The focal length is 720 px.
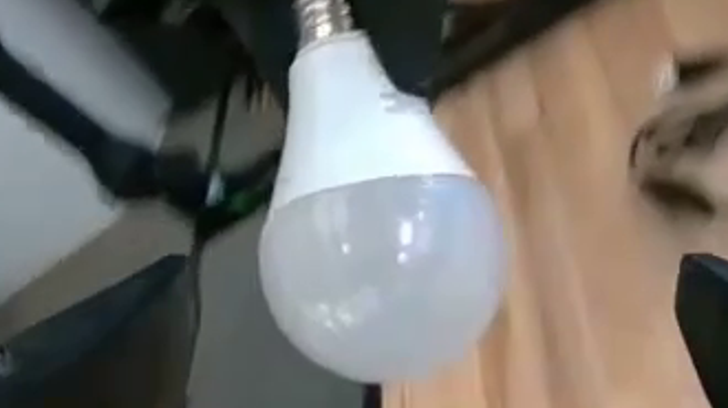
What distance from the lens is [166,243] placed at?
2818 millimetres

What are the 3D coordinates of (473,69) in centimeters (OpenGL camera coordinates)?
(11.1, 13.6, -71.3)

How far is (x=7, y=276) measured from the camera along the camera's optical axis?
3412 mm

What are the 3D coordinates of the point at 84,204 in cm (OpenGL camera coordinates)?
(-125.5, 0.3, -322.9)

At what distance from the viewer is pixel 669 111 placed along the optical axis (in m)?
0.531

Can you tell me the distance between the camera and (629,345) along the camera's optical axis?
0.465 metres

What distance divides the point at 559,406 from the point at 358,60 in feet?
1.236

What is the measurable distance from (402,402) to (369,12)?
17.88 inches

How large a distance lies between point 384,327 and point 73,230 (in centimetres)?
343.8

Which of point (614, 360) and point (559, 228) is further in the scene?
point (559, 228)

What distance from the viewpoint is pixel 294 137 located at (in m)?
0.166

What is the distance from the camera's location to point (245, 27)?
0.201 meters

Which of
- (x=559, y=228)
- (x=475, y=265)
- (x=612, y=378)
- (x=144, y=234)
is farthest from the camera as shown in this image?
(x=144, y=234)

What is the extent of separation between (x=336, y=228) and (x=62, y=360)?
78mm

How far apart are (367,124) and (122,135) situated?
0.717 m

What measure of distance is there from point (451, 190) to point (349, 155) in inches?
0.89

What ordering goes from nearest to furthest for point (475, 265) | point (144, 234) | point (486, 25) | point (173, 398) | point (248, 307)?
1. point (173, 398)
2. point (475, 265)
3. point (486, 25)
4. point (248, 307)
5. point (144, 234)

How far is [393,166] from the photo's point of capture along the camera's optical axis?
0.148 m

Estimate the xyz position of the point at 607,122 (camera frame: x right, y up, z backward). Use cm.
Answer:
(19.7, 6.6, -56.9)

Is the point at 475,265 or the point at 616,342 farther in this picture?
the point at 616,342

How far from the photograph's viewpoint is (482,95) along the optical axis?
692mm

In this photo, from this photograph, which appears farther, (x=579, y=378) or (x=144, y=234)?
(x=144, y=234)

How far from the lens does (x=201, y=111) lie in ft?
11.032
